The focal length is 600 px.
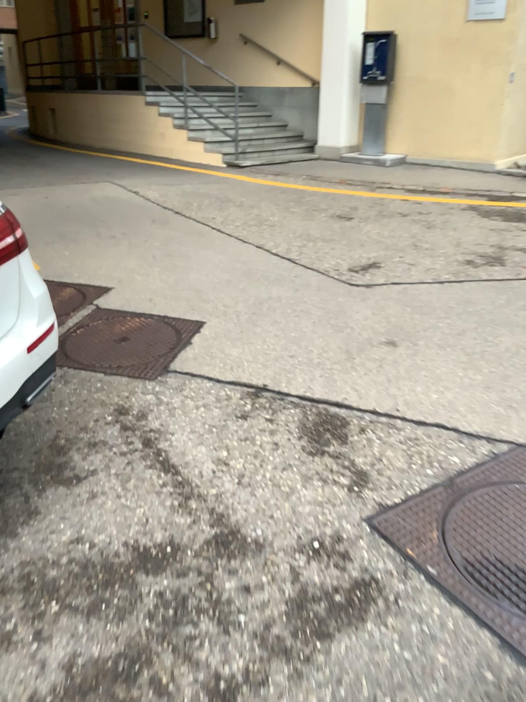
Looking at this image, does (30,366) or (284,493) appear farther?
(284,493)

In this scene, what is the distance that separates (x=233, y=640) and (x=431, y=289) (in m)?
2.99

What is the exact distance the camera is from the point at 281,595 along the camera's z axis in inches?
68.2

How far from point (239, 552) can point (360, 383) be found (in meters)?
1.21

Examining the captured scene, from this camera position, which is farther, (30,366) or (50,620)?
(30,366)

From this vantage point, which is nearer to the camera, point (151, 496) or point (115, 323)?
point (151, 496)

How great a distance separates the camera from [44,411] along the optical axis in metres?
2.60

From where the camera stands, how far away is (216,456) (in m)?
2.34

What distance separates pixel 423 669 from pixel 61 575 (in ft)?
3.40

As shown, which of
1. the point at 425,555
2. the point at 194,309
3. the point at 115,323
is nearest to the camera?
the point at 425,555

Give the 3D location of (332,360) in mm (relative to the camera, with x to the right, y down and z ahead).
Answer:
(353, 50, 3065)

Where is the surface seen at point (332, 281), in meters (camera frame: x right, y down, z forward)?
(0.48, -0.48, 4.17)

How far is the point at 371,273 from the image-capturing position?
4.35 metres

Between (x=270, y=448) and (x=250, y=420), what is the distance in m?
0.22

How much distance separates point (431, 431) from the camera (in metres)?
2.51

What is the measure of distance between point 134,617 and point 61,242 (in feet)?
12.1

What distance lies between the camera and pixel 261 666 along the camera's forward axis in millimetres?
1533

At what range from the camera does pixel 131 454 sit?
234 centimetres

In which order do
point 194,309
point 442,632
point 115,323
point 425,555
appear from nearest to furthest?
point 442,632
point 425,555
point 115,323
point 194,309

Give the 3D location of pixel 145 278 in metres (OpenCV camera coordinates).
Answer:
(-0.80, -0.49, 4.10)

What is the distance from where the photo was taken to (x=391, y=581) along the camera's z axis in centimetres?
179

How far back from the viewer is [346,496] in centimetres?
214

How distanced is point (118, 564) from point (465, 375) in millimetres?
1893
